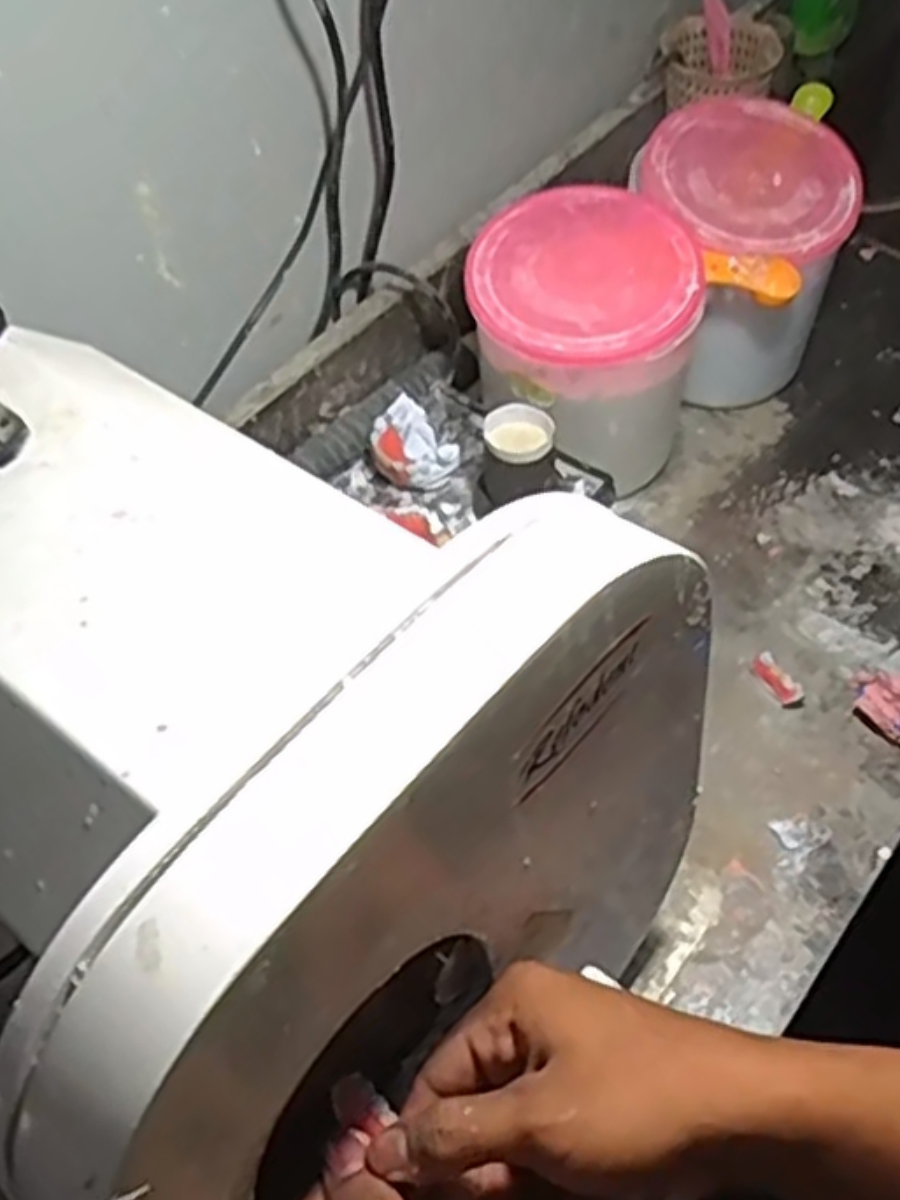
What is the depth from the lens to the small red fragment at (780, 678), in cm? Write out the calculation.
Edges: (756, 657), (799, 706)
Actual size across the view ≈ 4.5 cm
Size in pixels = √((799 − 756)² + (706 − 657)²) = 65 px
Focal length ≈ 1100 px
Depth = focal length × actual size ÷ size in pixels = 1100 × 4.5 ÷ 65 = 76.2 cm
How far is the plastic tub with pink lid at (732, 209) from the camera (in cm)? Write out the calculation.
Edges: (744, 97), (744, 407)
Actual size across the view ≈ 23.9 cm
Size in pixels = 407 − 97 = 310 px
Depth = focal length × actual size ÷ size in pixels = 1100 × 23.9 ÷ 310 = 84.8 cm
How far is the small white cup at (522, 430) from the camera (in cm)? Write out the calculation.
Edges: (482, 431), (555, 431)
Actual size across the view ≈ 4.5 cm
Size in pixels = 555 − 482 = 73 px
Depth = focal length × actual size ÷ size in pixels = 1100 × 4.5 ÷ 73 = 67.8 cm
